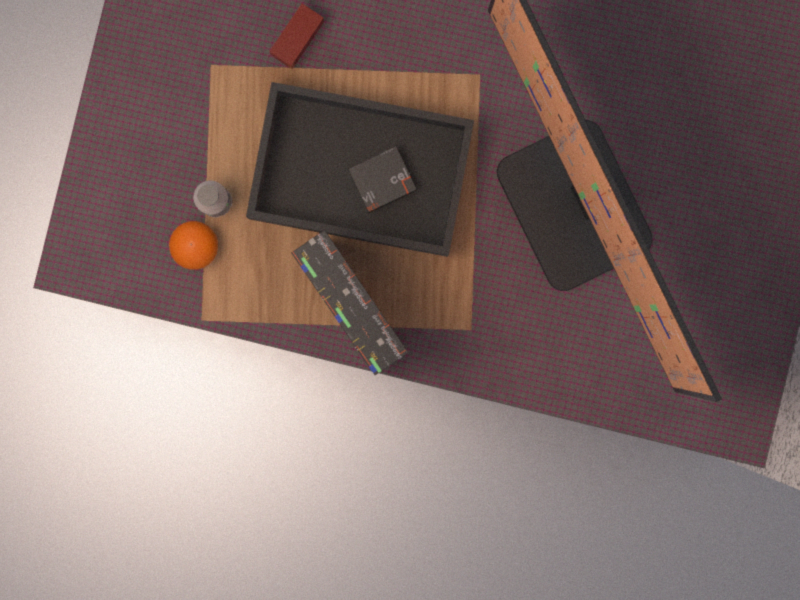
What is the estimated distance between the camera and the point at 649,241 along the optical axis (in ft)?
10.051

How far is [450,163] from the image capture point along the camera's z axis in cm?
306.9

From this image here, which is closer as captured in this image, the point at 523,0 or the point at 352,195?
the point at 523,0

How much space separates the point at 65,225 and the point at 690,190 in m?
0.932

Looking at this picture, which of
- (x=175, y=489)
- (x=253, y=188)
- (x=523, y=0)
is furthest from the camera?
(x=175, y=489)

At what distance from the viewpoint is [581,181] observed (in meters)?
2.812

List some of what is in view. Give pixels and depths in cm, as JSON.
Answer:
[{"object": "bottle", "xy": [212, 199], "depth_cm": 292.6}, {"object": "monitor", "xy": [591, 196], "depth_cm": 278.4}]

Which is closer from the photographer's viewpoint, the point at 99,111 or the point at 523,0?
the point at 523,0

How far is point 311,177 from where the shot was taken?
10.065 ft

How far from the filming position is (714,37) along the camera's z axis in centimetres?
307.8

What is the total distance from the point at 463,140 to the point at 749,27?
18.51 inches

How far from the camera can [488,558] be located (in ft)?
12.063

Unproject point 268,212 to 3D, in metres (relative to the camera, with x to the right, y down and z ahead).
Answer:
(-0.195, -0.130, 3.067)

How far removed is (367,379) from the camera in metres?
3.679

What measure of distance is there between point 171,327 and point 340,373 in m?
0.312

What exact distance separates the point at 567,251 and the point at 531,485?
73.6 centimetres

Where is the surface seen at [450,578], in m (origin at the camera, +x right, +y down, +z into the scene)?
(0.090, 0.496, 3.676)

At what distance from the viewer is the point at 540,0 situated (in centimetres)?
307.7
